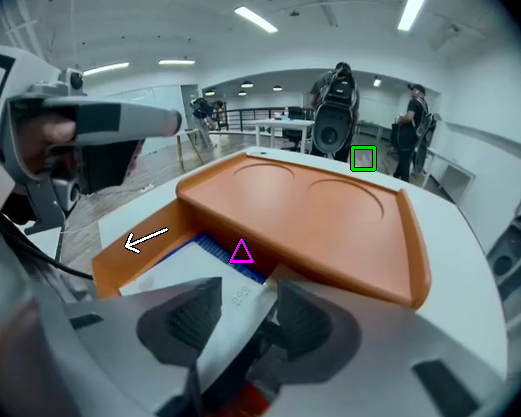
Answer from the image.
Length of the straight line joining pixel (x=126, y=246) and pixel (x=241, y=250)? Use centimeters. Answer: Approximately 12.5 centimetres.
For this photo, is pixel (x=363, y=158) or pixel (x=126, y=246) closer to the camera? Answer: Pixel (x=126, y=246).
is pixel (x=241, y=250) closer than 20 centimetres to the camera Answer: Yes.
